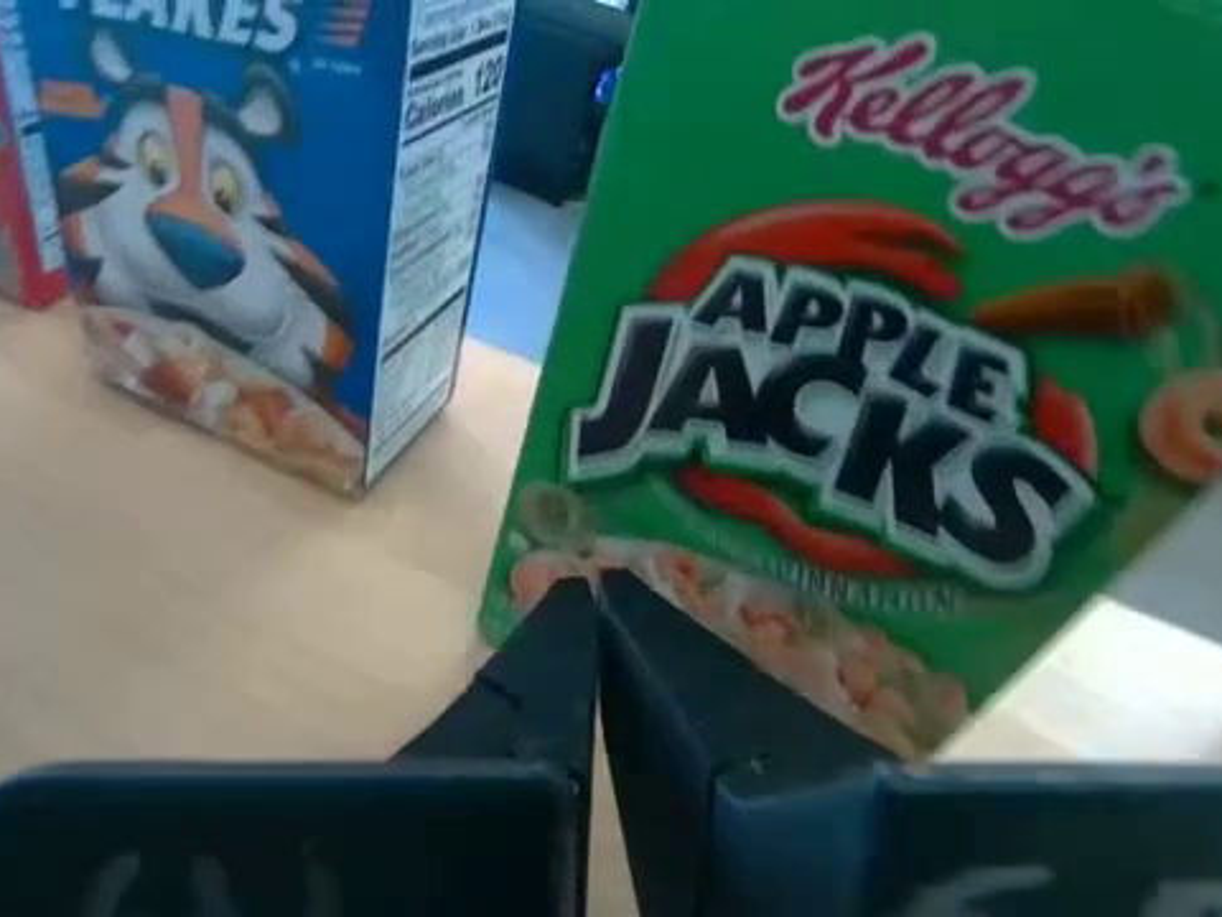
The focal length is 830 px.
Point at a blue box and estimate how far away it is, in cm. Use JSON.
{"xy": [271, 128], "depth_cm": 12.6}
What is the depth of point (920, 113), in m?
0.079
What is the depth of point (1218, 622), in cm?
174.0
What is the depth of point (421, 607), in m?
0.152
